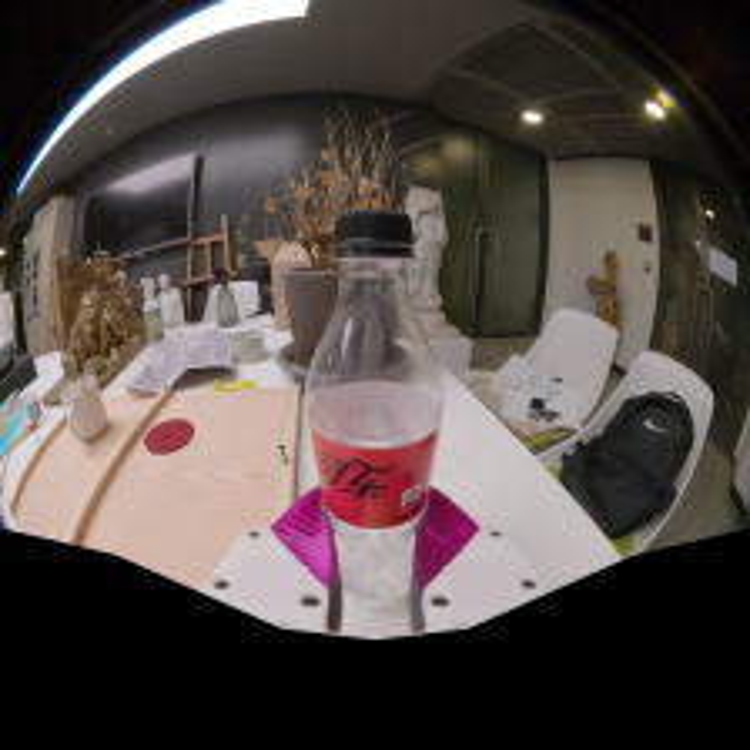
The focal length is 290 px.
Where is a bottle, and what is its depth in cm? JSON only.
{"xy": [373, 396], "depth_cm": 8.4}
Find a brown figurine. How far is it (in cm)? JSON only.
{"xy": [604, 289], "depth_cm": 227.8}
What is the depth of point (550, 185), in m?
2.757
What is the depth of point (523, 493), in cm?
27.5
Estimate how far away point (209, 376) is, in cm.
55.1
